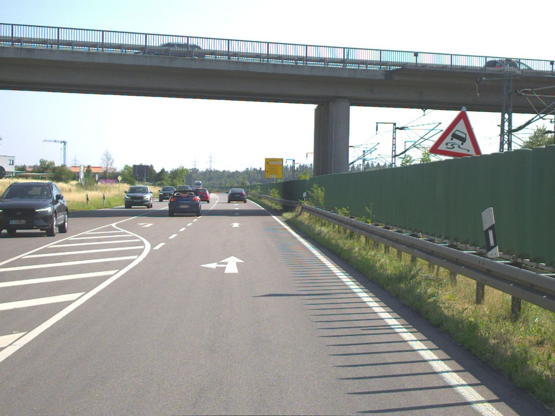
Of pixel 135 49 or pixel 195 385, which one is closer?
pixel 195 385

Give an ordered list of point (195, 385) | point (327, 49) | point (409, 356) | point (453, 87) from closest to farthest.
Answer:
point (195, 385)
point (409, 356)
point (327, 49)
point (453, 87)

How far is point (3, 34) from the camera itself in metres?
58.4

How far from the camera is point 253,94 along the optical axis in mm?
73400

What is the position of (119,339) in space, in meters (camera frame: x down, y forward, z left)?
(1.29, 11.76, 1.56)

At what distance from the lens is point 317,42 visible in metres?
65.1

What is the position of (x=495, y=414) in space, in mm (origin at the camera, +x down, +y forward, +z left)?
(1433, 8358, -1530)

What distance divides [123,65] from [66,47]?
3829 millimetres

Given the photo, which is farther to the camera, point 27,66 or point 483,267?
point 27,66

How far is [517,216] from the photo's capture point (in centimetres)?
1369

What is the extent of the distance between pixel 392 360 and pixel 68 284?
27.9 ft

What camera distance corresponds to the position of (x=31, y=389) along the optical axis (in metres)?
8.81

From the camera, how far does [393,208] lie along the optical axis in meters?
25.7

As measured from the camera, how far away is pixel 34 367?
32.4 ft

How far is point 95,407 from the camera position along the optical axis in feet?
26.5

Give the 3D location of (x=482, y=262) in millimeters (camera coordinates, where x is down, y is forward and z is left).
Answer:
(641, 13964, -2402)

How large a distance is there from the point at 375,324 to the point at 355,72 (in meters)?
53.8

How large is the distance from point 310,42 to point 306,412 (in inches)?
2281

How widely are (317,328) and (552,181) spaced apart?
9.48 feet

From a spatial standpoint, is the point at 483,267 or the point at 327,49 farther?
the point at 327,49

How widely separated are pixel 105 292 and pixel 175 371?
7011 mm

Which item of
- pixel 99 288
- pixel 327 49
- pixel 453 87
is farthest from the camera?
pixel 453 87

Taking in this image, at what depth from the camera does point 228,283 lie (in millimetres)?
18369
